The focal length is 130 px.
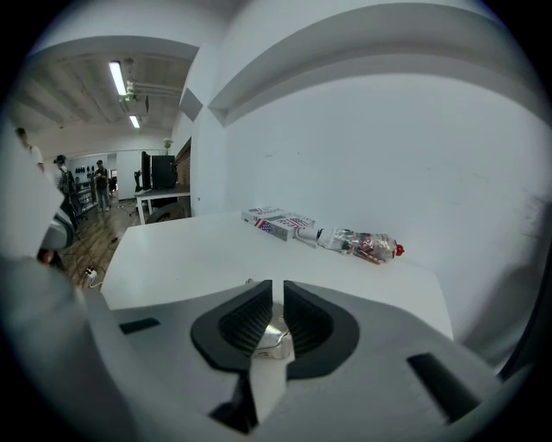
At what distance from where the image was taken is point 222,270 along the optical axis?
235 millimetres

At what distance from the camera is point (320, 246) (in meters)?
0.36

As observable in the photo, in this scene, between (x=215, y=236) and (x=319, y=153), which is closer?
(x=215, y=236)

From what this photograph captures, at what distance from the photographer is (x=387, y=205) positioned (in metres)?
0.31

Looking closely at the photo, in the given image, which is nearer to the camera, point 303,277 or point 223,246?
point 303,277

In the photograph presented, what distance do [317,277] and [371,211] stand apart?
270 millimetres

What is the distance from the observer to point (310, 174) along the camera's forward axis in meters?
0.47

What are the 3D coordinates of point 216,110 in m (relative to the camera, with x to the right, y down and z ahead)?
(-0.482, -0.869, 0.813)

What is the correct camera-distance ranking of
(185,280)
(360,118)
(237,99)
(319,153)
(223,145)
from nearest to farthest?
(185,280)
(360,118)
(319,153)
(237,99)
(223,145)

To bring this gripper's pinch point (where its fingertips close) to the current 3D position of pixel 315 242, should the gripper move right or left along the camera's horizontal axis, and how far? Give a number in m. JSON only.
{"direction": "right", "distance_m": 0.120}

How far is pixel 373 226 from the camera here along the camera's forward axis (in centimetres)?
34.6

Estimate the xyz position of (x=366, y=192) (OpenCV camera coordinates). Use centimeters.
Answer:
(27.4, -7.8, 34.5)

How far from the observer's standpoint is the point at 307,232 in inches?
15.21

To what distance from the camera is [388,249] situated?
0.26m

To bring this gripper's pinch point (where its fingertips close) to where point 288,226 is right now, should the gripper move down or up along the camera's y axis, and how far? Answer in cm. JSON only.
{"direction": "up", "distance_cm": 2.6}

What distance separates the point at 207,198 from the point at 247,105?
2.442 feet

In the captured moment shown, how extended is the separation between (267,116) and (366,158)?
0.53m

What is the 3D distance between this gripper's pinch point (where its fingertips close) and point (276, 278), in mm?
139

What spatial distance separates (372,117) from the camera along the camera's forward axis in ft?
0.92

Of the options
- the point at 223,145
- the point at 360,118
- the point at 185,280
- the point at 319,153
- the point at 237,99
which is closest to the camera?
the point at 185,280

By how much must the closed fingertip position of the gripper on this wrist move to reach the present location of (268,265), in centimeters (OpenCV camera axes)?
(-1.0, 4.9, 16.2)

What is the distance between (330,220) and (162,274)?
1.628 ft

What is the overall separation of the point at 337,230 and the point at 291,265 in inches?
6.75

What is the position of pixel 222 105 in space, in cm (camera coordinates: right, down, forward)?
(-42.0, -86.2, 77.0)

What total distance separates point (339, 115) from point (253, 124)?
507 mm

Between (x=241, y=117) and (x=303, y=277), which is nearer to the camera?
(x=303, y=277)

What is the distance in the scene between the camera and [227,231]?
40.9 centimetres
